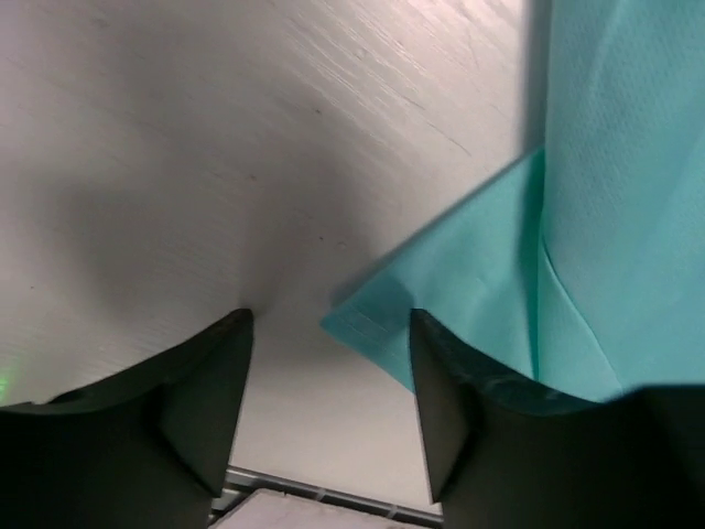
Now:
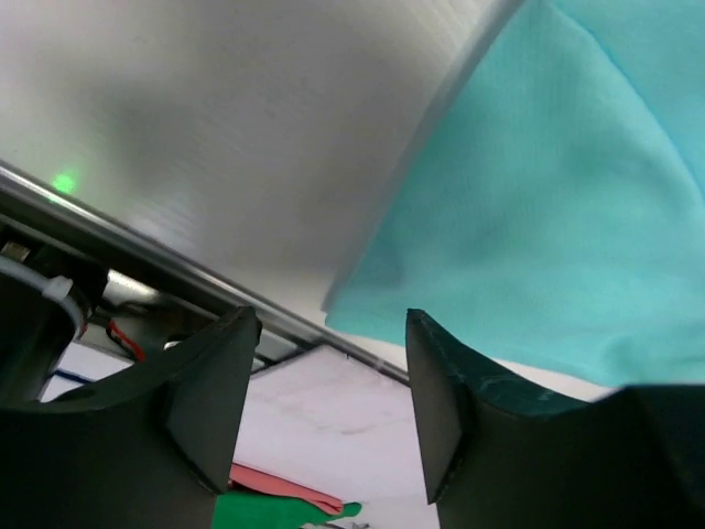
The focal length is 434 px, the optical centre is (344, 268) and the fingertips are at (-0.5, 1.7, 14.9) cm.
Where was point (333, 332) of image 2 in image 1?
[267, 473]
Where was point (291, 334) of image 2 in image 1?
[230, 483]
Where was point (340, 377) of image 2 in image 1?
[287, 513]
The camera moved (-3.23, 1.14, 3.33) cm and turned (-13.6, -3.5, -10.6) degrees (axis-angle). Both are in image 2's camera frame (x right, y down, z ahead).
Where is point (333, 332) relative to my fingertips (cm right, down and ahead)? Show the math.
Same point in image 1: (267, 473)
Lens distortion: small
Without the rotation = (267, 473) rotated by (13.6, 3.5, 10.6) degrees = (274, 343)
Shift in x = 274 - 333 = -59 px
Pixels from centre = 274 - 344 = -70 px
Depth = (focal length × move right - pixels from centre × move ahead) / shift = (434 × (-3.23) - (-70) × 3.33) / (-59) = (-1401.82 - (-233.1)) / (-59) = -1168.72 / (-59) = 19.8 cm
Right of the camera = (x - centre x) × depth / focal length = (333 - 344) × 19.8 / 434 = -0.5 cm
Down from the camera = (y - centre y) × depth / focal length = (332 - 268) × 19.8 / 434 = 2.9 cm
Offset = (right, down, depth) - fingertips = (-0.5, 2.9, 19.8) - (-0.5, 1.7, 14.9) = (0.0, 1.2, 4.9) cm
Would closing now pinch that exact spot? no
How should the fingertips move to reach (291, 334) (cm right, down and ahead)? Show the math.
Same point in image 1: (230, 483)
Lens distortion: small
Without the rotation = (230, 483) rotated by (13.6, 3.5, 10.6) degrees = (240, 345)
Shift in x = 240 - 291 = -51 px
Pixels from centre = 240 - 344 = -104 px
Depth = (focal length × move right - pixels from centre × move ahead) / shift = (434 × (-3.23) - (-104) × 3.33) / (-51) = (-1401.82 - (-346.32)) / (-51) = -1055.5 / (-51) = 20.7 cm
Right of the camera = (x - centre x) × depth / focal length = (291 - 344) × 20.7 / 434 = -2.5 cm
Down from the camera = (y - centre y) × depth / focal length = (334 - 268) × 20.7 / 434 = 3.1 cm
Offset = (right, down, depth) - fingertips = (-2.5, 3.1, 20.7) - (-0.5, 1.7, 14.9) = (-2.0, 1.4, 5.8) cm
Would closing now pinch that exact spot? no
